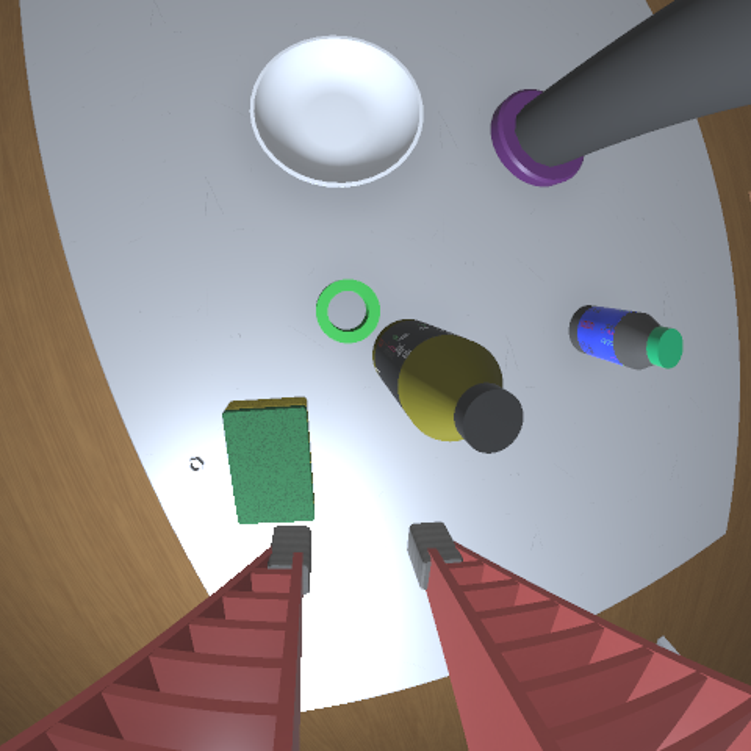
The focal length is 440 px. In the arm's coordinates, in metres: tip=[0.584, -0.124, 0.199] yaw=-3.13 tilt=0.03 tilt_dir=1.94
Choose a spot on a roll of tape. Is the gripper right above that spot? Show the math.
Roll of tape: pixel (370, 312)
Spot straight below the gripper: (323, 349)
Gap right in the picture ~ 0.035 m
Gap up in the picture ~ 0.034 m
Picture right, in the arm's axes = (cos(yaw), sin(yaw)) = (cos(-3.13), sin(-3.13)) = (-1.000, -0.012)
Picture up, in the arm's axes = (-sin(yaw), cos(yaw)) = (0.012, -1.000)
Move = gap right * picture right + gap up * picture up = 0.035 * (-1.000, -0.012) + 0.034 * (0.012, -1.000) = (-0.035, -0.034) m
Goal = tip + move = (0.584, -0.124) + (-0.035, -0.034) = (0.549, -0.158) m
Length of the move = sqrt((-0.035)**2 + (-0.034)**2) = 0.049 m
Lined up (within 0.02 m)? 0.049 >= 0.02, so no
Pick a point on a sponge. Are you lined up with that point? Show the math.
Sponge: pixel (269, 460)
Spot straight below the gripper: (323, 349)
Gap right in the picture ~ -0.043 m
Gap up in the picture ~ -0.084 m
Picture right, in the arm's axes = (cos(yaw), sin(yaw)) = (cos(-3.13), sin(-3.13)) = (-1.000, -0.012)
Picture up, in the arm's axes = (-sin(yaw), cos(yaw)) = (0.012, -1.000)
Move = gap right * picture right + gap up * picture up = -0.043 * (-1.000, -0.012) + (-0.084) * (0.012, -1.000) = (0.042, 0.085) m
Goal = tip + move = (0.584, -0.124) + (0.042, 0.085) = (0.626, -0.039) m
Length of the move = sqrt(0.042**2 + 0.085**2) = 0.095 m
Lined up (within 0.02 m)? 0.095 >= 0.02, so no
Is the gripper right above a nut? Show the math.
Nut: pixel (197, 460)
Spot straight below the gripper: (323, 349)
Gap right in the picture ~ -0.110 m
Gap up in the picture ~ -0.097 m
Picture right, in the arm's axes = (cos(yaw), sin(yaw)) = (cos(-3.13), sin(-3.13)) = (-1.000, -0.012)
Picture up, in the arm's axes = (-sin(yaw), cos(yaw)) = (0.012, -1.000)
Move = gap right * picture right + gap up * picture up = -0.110 * (-1.000, -0.012) + (-0.097) * (0.012, -1.000) = (0.109, 0.098) m
Goal = tip + move = (0.584, -0.124) + (0.109, 0.098) = (0.693, -0.026) m
Length of the move = sqrt(0.109**2 + 0.098**2) = 0.147 m
Lined up (within 0.02 m)? 0.147 >= 0.02, so no
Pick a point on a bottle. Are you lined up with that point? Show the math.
Bottle: pixel (448, 385)
Spot straight below the gripper: (323, 349)
Gap right in the picture ~ 0.056 m
Gap up in the picture ~ 0.007 m, ignoring height (the point only appears below the landing spot because of the viewpoint)
Picture right, in the arm's axes = (cos(yaw), sin(yaw)) = (cos(-3.13), sin(-3.13)) = (-1.000, -0.012)
Picture up, in the arm's axes = (-sin(yaw), cos(yaw)) = (0.012, -1.000)
Move = gap right * picture right + gap up * picture up = 0.056 * (-1.000, -0.012) + 0.007 * (0.012, -1.000) = (-0.056, -0.008) m
Goal = tip + move = (0.584, -0.124) + (-0.056, -0.008) = (0.528, -0.132) m
Length of the move = sqrt((-0.056)**2 + (-0.008)**2) = 0.057 m
Lined up (within 0.02 m)? 0.057 >= 0.02, so no
